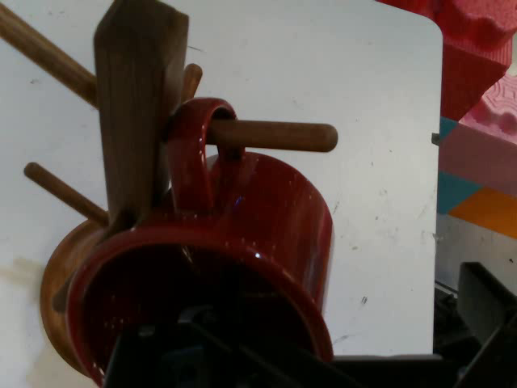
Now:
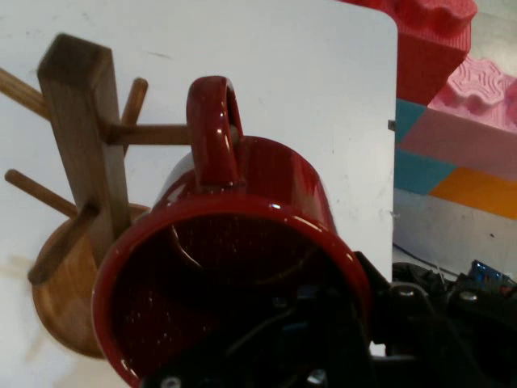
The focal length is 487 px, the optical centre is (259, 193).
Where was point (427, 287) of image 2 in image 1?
[448, 313]
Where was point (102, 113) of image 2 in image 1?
[167, 101]
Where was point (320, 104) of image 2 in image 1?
[359, 112]
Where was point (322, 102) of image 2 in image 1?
[362, 109]
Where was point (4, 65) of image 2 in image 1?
hidden
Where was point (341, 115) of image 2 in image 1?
[381, 125]
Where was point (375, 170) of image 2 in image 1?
[417, 186]
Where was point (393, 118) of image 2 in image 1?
[437, 131]
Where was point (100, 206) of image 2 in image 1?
[137, 217]
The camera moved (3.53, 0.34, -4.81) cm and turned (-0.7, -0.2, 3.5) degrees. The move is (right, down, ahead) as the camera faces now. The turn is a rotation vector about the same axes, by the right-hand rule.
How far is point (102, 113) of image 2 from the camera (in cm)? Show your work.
In image 1: (167, 101)
Lens distortion: small
Corrected for the turn = (167, 101) rotated by (0.7, 0.2, -3.5) degrees = (163, 101)
Disparity in x = 163 - 102 = 61 px
Pixels from centre = 163 - 259 = -96 px
Depth = (focal length * move right - pixels from centre * move ahead) / disparity = (487 * 3.53 - (-96) * (-4.81)) / 61 = (1719.11 - 461.76) / 61 = 1257.35 / 61 = 20.6 cm
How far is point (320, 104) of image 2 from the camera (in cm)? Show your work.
In image 1: (359, 112)
Lens distortion: small
Corrected for the turn = (359, 112) rotated by (0.7, 0.2, -3.5) degrees = (356, 100)
Disparity in x = 356 - 320 = 36 px
Pixels from centre = 356 - 259 = 97 px
Depth = (focal length * move right - pixels from centre * move ahead) / disparity = (487 * 3.53 - 97 * (-4.81)) / 36 = (1719.11 - (-466.57)) / 36 = 2185.68 / 36 = 60.7 cm
